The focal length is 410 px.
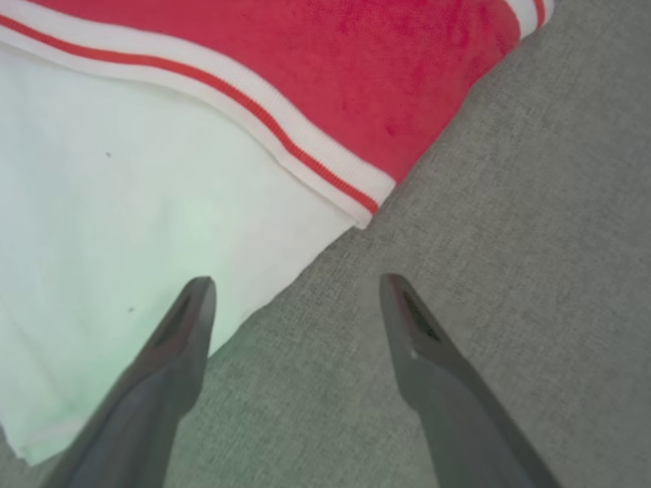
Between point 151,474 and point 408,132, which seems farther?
point 408,132

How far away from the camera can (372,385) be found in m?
0.137

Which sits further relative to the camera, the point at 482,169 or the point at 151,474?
the point at 482,169

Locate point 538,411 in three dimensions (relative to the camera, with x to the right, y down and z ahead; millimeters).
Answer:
(72, 56, 145)

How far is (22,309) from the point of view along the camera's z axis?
12.5 cm

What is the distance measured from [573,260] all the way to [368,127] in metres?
0.085

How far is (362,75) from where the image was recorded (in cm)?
12.8

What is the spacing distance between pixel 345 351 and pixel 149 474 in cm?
7.7

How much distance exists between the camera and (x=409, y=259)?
0.139 m

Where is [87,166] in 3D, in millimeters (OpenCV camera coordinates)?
(-74, -24, 124)

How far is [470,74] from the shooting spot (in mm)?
134

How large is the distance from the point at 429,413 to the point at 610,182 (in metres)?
0.120

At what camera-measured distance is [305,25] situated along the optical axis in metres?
0.126

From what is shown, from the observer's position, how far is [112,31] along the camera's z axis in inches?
4.77

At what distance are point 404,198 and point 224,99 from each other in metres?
0.066

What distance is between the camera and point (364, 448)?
0.137 meters

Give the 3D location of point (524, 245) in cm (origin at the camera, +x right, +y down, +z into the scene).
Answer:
(6.7, 0.0, 14.4)

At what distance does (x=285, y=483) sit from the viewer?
0.133 m

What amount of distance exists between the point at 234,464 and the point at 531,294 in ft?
0.365

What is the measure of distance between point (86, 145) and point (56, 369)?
0.070 meters
